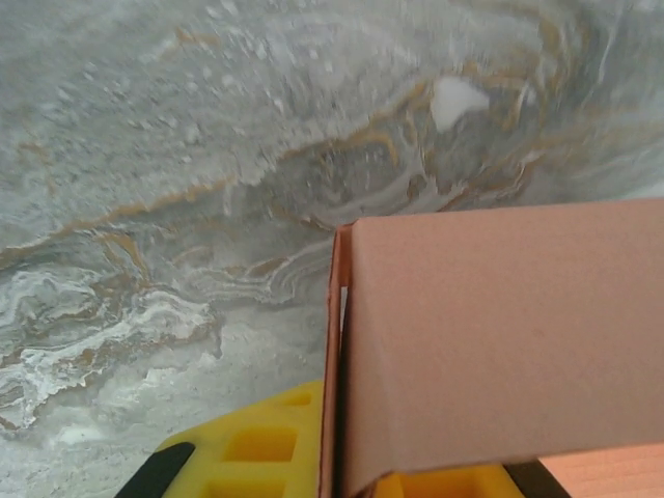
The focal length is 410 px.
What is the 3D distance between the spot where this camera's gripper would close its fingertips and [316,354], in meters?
0.076

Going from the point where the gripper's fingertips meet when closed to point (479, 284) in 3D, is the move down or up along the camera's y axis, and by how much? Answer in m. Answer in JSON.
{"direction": "up", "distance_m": 0.030}

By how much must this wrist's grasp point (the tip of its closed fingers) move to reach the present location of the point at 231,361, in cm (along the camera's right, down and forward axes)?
(-4.4, 1.1, 7.3)

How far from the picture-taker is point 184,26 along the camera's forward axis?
0.139m

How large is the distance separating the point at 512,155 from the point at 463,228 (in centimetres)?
10.7

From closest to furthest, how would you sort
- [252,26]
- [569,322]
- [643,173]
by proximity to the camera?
[569,322]
[252,26]
[643,173]

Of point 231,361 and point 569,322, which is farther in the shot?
point 231,361

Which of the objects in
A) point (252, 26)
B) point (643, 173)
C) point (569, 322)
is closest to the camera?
point (569, 322)

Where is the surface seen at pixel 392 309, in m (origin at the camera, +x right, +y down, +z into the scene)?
(0.007, 0.008, 0.053)

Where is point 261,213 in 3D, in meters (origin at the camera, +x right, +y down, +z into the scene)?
(-0.028, -0.014, 0.154)

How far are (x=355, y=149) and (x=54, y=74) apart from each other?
0.353 ft

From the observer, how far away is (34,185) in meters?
0.146

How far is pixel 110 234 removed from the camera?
0.152 meters

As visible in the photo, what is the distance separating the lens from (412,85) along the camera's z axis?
14.8cm

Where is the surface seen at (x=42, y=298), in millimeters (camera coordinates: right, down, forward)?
(-114, 19, 155)

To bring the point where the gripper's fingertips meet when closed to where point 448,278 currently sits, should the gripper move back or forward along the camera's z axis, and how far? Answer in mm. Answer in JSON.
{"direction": "back", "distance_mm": 35}

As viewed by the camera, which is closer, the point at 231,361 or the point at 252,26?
the point at 252,26

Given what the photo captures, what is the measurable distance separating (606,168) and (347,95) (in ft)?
0.349

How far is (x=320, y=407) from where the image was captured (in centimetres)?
7.4

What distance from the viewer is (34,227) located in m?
0.149

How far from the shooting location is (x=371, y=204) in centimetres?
15.6

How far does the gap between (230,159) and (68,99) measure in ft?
0.193

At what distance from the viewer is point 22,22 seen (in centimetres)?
13.5

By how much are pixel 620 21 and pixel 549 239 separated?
137 millimetres

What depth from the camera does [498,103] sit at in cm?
15.1

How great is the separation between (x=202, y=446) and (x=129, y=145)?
0.120 meters
